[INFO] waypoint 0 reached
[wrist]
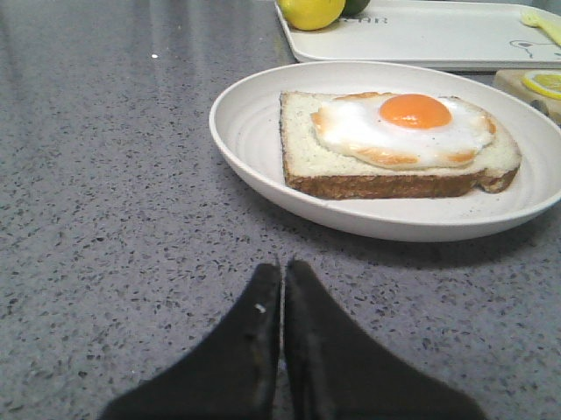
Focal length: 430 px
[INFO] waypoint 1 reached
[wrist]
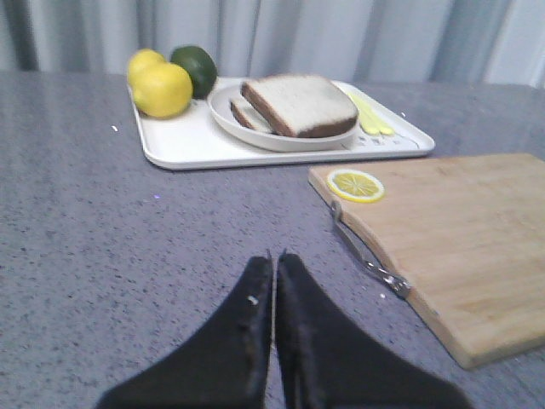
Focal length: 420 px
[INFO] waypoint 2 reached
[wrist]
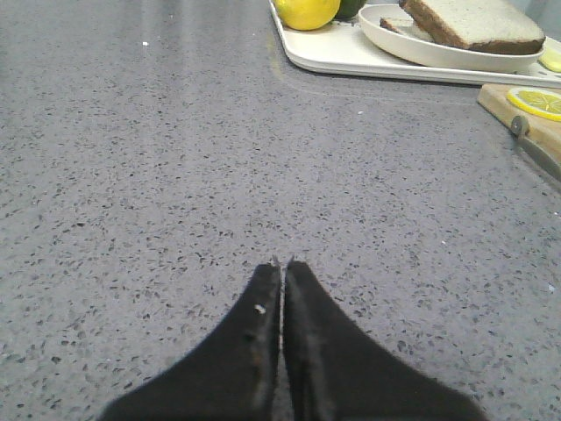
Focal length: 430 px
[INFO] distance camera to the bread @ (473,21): 42.8 centimetres
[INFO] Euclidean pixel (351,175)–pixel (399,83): 18.2 centimetres
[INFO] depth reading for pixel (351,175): 25.5 centimetres
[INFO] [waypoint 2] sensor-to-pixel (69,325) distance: 15.1 centimetres
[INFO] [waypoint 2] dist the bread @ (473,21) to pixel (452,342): 36.9 centimetres
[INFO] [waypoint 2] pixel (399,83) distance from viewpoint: 39.8 centimetres
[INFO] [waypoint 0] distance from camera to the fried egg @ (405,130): 23.6 centimetres
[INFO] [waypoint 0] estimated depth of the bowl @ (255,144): 27.0 centimetres
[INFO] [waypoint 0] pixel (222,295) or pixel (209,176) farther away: pixel (209,176)
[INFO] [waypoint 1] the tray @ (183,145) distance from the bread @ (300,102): 15.2 centimetres
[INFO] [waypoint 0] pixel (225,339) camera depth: 7.8 centimetres
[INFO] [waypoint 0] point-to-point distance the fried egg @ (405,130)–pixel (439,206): 4.5 centimetres
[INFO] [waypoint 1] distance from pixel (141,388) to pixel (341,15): 80.0 centimetres
